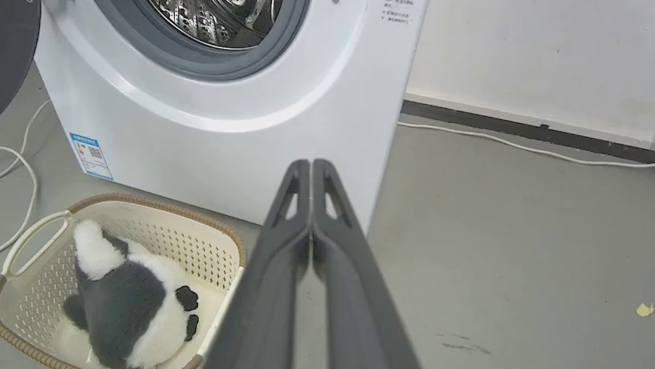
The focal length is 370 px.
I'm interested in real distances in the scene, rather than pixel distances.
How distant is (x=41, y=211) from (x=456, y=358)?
803 millimetres

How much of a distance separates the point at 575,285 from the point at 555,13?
1.868 feet

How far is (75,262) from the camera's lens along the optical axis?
1.732 ft

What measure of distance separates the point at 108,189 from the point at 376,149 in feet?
1.918

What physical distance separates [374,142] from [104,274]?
0.415m

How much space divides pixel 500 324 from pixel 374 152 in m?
0.376

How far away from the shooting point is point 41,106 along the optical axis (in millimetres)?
954

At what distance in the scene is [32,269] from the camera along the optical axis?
0.488 metres

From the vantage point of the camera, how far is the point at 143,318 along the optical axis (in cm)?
47.3

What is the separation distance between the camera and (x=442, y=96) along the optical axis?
3.304ft

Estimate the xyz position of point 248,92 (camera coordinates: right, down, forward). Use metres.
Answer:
(-0.114, -0.133, 0.521)

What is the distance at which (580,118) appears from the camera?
37.58 inches

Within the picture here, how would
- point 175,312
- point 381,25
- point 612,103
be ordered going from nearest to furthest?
point 381,25 → point 175,312 → point 612,103

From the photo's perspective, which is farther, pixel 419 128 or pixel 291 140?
pixel 419 128

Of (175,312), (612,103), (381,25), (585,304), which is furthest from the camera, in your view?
(612,103)

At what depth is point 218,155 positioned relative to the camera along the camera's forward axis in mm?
597

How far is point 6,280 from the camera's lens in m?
0.452

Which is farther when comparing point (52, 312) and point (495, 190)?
point (495, 190)

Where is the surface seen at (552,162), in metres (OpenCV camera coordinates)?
(0.571, -0.057, 0.971)

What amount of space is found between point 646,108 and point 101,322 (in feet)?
3.907

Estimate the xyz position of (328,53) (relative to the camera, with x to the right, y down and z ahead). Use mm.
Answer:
(1, -163, 451)

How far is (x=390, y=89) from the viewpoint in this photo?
44.3 cm

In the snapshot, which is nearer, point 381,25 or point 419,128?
point 381,25
